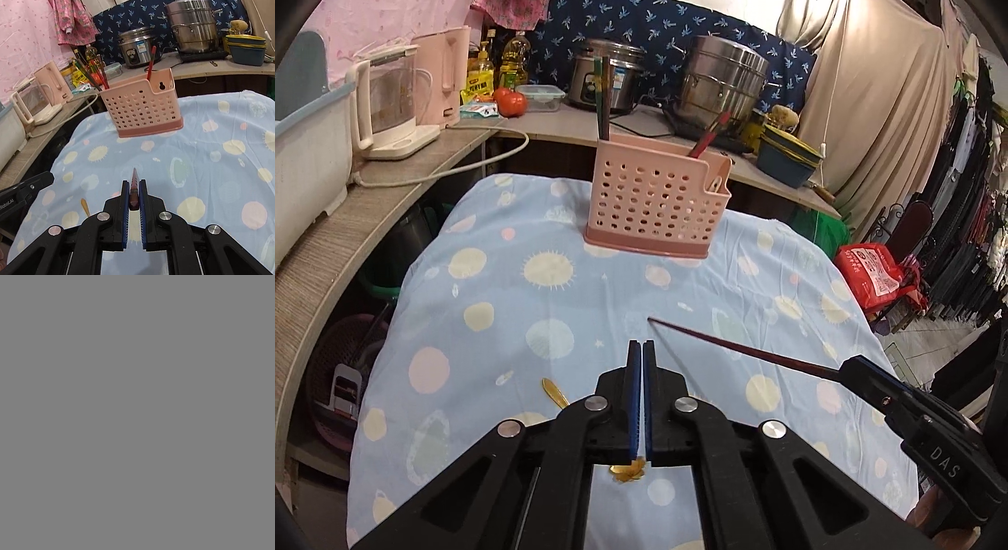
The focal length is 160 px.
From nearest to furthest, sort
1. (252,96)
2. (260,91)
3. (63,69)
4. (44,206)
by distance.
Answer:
(44,206)
(252,96)
(260,91)
(63,69)

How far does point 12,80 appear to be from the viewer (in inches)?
25.62

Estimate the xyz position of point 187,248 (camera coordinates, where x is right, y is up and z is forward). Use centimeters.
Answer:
(2.0, -4.4, 4.9)

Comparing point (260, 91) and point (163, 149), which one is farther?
point (260, 91)

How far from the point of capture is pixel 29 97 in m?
0.597

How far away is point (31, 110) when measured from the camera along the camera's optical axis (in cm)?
61.1

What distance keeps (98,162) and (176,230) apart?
35.0 centimetres

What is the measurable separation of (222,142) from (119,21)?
1186mm

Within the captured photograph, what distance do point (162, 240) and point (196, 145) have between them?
286 millimetres

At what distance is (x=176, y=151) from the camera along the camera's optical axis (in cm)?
33.4

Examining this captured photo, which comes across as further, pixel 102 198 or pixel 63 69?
pixel 63 69

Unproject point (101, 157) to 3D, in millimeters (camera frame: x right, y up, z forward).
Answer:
(-93, -52, 402)

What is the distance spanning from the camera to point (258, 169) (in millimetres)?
216

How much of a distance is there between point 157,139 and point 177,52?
100.3 centimetres

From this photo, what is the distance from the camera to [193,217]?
0.210 m

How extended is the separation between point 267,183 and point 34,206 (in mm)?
529

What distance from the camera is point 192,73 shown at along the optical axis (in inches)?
24.48

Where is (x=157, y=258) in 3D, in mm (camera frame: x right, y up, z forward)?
(30, -173, 175)

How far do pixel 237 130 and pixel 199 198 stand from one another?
19.1cm

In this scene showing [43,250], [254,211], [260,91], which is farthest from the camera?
[260,91]

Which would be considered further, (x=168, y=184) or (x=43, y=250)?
(x=168, y=184)

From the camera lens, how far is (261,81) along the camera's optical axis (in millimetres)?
604

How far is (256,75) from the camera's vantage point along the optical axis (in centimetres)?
59.3
